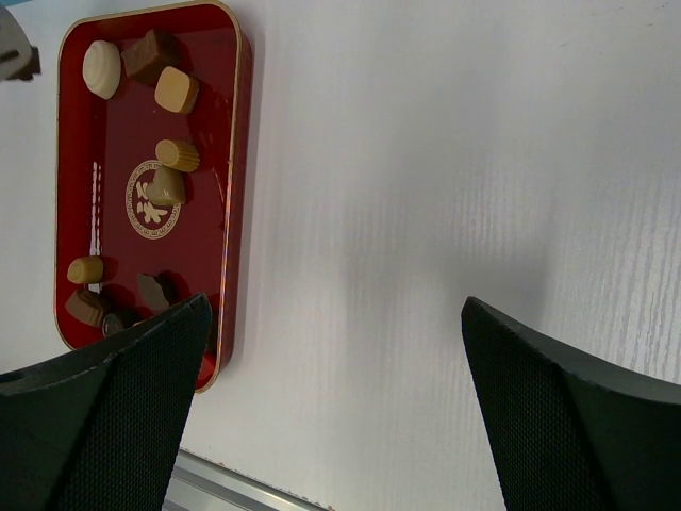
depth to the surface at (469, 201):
0.20 metres
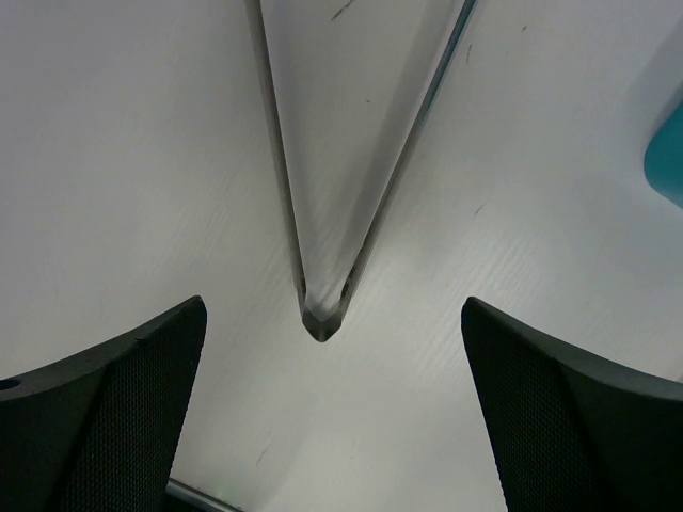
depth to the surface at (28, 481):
0.07 metres
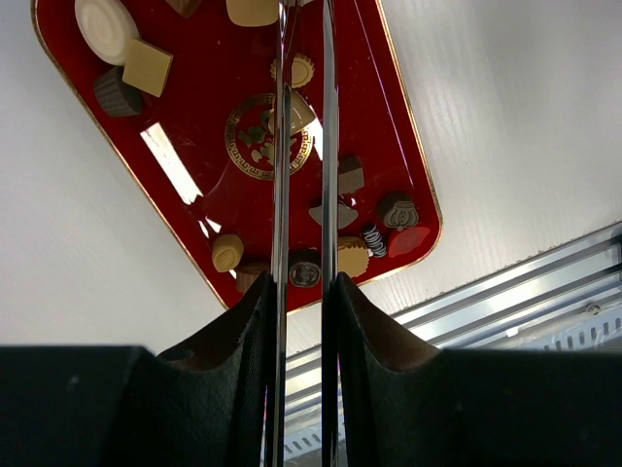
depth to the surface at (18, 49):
0.21 metres
